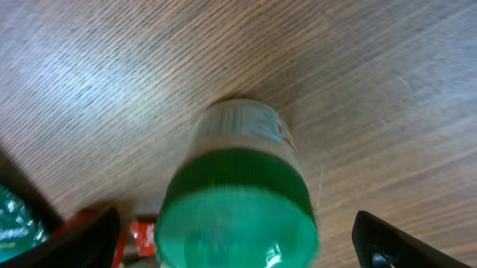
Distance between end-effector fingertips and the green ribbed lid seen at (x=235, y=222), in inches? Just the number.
0.3
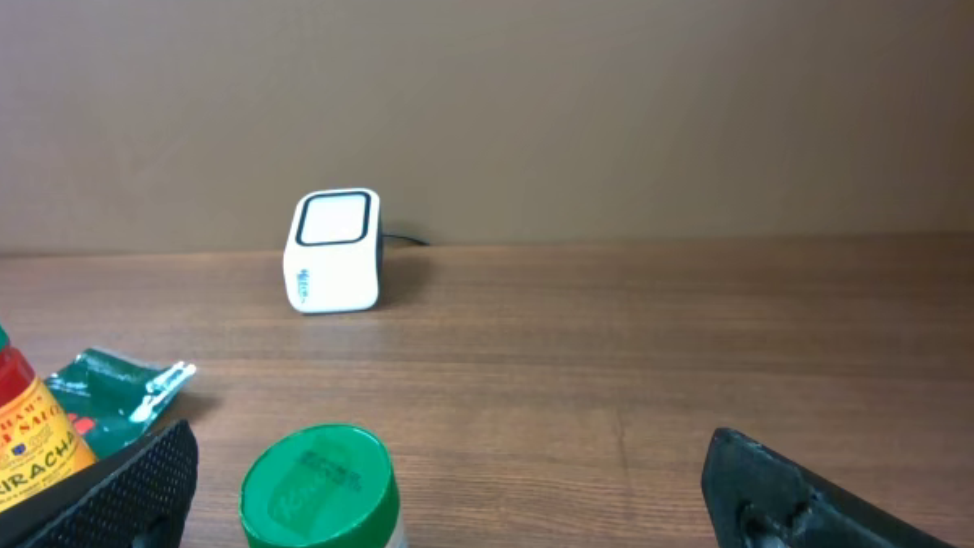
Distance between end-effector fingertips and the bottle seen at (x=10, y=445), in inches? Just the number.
10.0
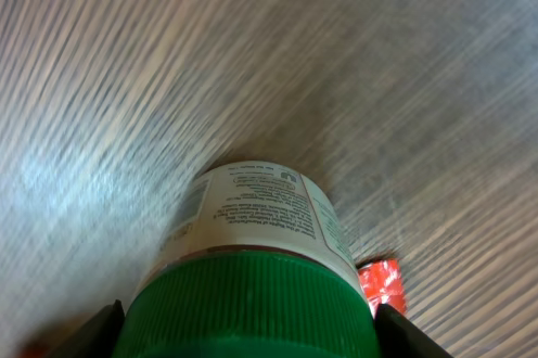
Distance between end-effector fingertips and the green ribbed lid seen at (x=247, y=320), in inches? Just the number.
1.3
